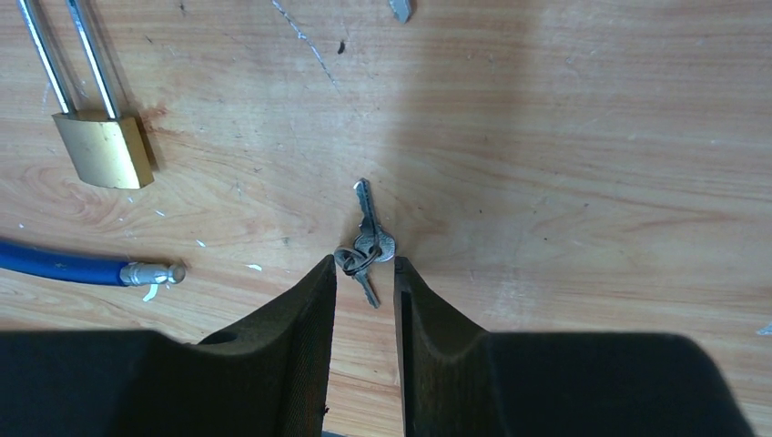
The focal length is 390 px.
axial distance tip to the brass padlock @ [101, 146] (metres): 0.026
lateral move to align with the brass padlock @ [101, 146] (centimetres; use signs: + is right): -9.3
